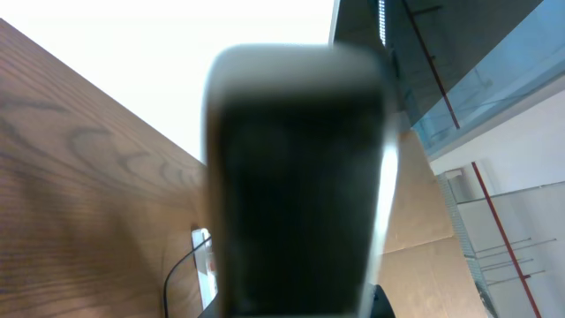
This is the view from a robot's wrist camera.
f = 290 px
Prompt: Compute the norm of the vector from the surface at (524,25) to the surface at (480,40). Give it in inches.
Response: 14.0 in.

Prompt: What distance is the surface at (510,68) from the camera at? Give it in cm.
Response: 256.8 cm.

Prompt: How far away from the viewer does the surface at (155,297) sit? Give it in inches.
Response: 17.6 in.

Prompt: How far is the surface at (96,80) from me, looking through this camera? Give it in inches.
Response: 16.4 in.

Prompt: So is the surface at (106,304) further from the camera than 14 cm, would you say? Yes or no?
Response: Yes.

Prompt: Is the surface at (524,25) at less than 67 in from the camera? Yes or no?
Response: No.

